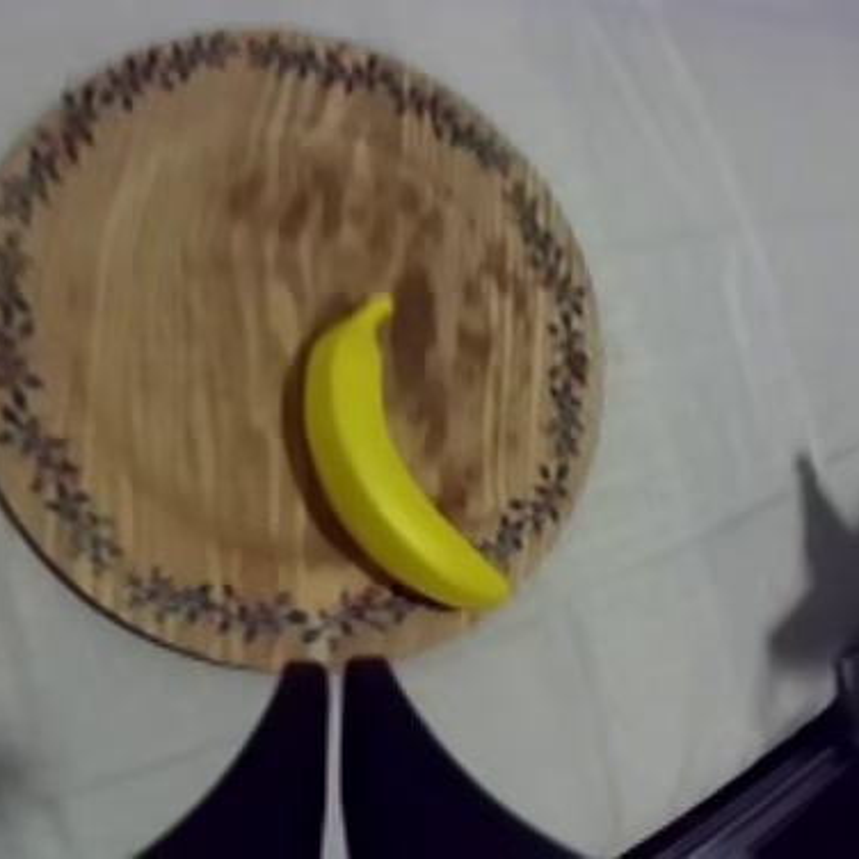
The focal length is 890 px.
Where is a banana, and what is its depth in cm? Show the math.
Position in the image: (387, 469)
Edges: (324, 329), (438, 603)
Span in pixels = √((438 − 324)² + (603 − 329)²) = 297 px
True span ≈ 14.0 cm
Distance from the camera = focal length × true span / span in pixels = 890 × 14.0 / 297 = 42.0 cm
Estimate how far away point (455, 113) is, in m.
0.479
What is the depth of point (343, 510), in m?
0.404
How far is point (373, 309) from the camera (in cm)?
43.1
